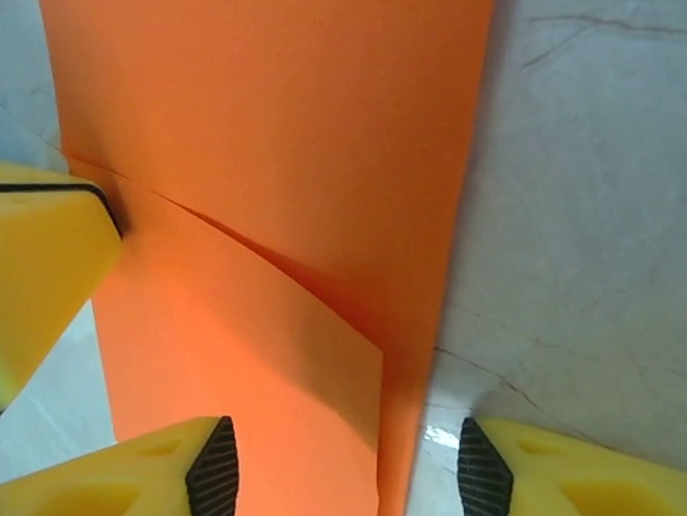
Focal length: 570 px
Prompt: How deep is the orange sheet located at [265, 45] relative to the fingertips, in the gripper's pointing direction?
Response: 22 mm.

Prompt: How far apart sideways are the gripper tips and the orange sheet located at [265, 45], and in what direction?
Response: Left 13 mm.

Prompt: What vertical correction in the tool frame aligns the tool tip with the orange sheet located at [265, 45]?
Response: Up 59 mm.

